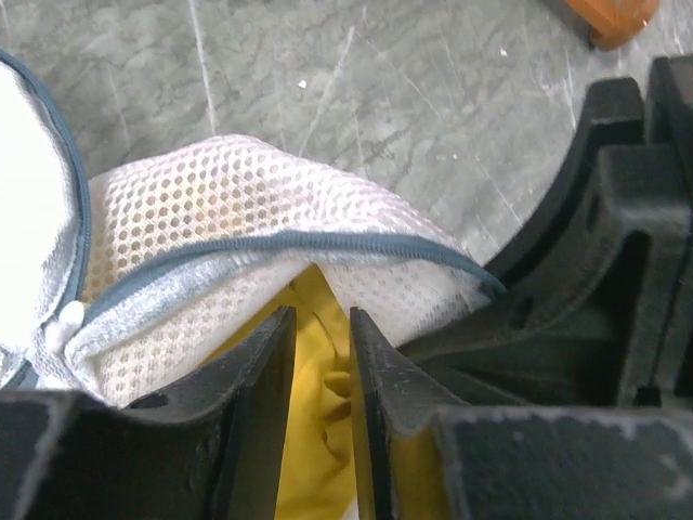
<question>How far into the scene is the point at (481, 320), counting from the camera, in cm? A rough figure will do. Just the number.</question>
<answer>13</answer>
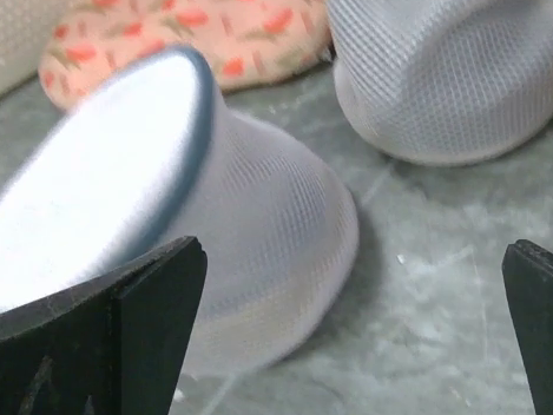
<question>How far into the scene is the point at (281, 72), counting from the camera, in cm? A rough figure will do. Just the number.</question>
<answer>42</answer>
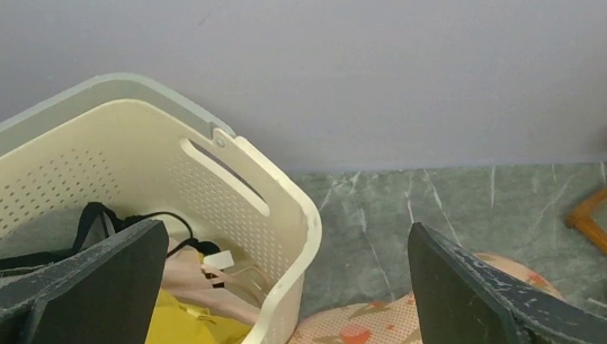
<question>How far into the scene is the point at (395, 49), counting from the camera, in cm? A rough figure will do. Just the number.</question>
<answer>49</answer>
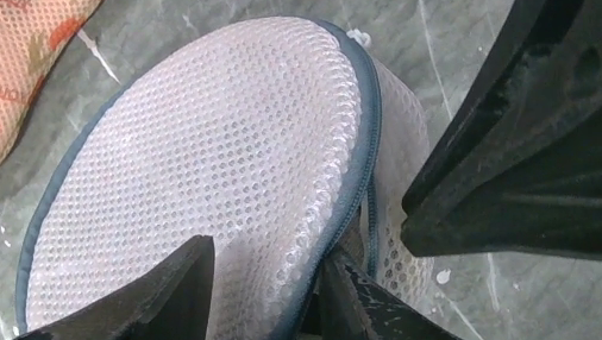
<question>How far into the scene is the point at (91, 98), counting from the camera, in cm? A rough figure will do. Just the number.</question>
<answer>30</answer>
